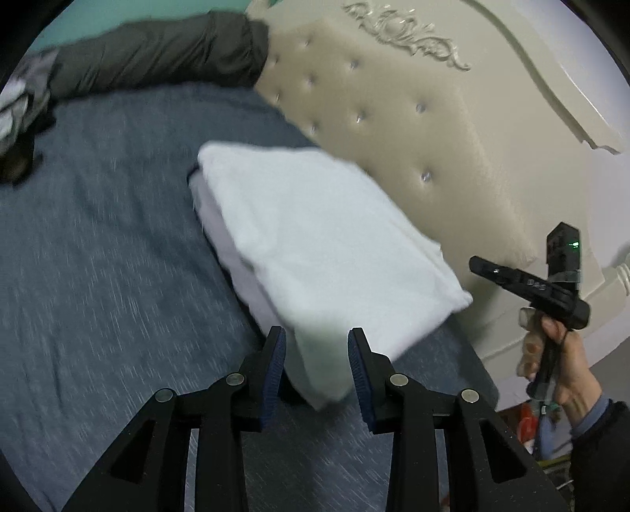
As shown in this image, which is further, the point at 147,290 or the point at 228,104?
the point at 228,104

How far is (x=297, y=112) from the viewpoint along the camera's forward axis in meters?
0.545

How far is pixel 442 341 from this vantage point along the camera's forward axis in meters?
0.363

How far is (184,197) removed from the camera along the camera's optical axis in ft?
1.048

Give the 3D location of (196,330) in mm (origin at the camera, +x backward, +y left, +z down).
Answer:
(-231, 127, 65)

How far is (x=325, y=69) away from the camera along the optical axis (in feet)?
1.451

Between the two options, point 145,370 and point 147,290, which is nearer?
point 145,370

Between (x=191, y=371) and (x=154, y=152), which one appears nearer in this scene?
(x=191, y=371)

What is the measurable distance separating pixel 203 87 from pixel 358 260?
721 mm

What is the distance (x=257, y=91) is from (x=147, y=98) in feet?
1.157

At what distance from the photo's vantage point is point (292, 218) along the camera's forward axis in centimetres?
24.7

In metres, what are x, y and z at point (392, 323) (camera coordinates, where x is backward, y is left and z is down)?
(-0.190, -0.062, 0.044)

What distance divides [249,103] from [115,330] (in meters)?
0.645

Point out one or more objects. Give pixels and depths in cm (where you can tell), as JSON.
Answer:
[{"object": "blue bedspread", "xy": [99, 276]}, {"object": "white garment", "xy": [315, 244], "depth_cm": 23.1}, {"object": "padded headboard", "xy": [414, 138], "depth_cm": 38.3}, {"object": "dark grey quilt", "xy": [158, 55]}, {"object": "pale lilac cloth", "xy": [232, 252], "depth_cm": 21.4}]

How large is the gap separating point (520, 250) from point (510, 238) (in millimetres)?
29

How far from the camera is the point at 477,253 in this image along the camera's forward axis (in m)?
0.370

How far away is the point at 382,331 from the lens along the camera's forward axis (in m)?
0.183

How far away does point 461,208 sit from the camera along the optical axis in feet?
1.206
